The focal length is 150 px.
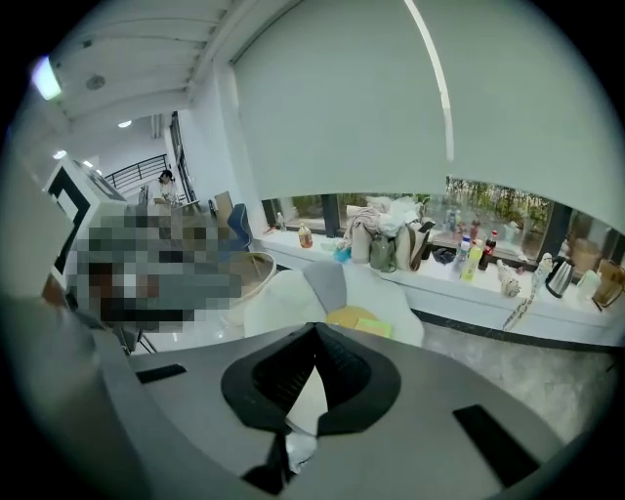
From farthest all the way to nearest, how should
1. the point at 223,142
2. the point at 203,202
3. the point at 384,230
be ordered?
1. the point at 203,202
2. the point at 223,142
3. the point at 384,230

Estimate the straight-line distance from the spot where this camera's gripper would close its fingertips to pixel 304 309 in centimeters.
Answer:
73.0

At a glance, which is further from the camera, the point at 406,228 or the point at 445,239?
the point at 445,239

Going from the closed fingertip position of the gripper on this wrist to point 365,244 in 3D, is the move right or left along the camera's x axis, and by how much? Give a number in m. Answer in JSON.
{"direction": "right", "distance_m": 0.316}

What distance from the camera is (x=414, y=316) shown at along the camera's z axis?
651 millimetres

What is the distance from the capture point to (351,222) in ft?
3.06

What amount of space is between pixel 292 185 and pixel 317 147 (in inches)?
15.77

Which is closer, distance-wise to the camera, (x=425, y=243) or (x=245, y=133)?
(x=425, y=243)

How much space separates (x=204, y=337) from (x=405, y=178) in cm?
191.1

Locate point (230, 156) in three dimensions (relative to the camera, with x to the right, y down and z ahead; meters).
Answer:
(-0.871, -1.000, 1.275)

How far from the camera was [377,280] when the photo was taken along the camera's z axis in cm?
82.7

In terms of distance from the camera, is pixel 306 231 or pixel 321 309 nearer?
pixel 321 309

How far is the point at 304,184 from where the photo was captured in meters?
1.15

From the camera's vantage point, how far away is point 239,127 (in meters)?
1.22

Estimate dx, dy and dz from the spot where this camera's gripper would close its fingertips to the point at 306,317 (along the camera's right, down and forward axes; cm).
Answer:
(-3.7, 30.9, 66.7)

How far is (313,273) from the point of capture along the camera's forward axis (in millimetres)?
893

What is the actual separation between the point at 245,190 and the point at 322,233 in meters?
1.00

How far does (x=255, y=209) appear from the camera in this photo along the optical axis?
1.65 meters

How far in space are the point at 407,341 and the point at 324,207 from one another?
106.6 centimetres

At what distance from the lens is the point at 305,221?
1688 millimetres

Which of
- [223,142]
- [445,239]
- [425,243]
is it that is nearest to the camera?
[425,243]

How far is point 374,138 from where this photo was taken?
2.303 ft

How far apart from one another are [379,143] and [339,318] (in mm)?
1039

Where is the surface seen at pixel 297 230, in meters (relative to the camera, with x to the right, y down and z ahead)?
(-0.185, -0.233, 1.616)

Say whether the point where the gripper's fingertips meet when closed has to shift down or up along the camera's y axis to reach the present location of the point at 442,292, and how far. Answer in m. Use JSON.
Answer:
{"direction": "down", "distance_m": 0.176}

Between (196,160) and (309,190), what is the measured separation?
90.22 inches

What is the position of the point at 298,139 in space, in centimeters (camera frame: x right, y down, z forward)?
(-12.2, -87.3, 97.9)
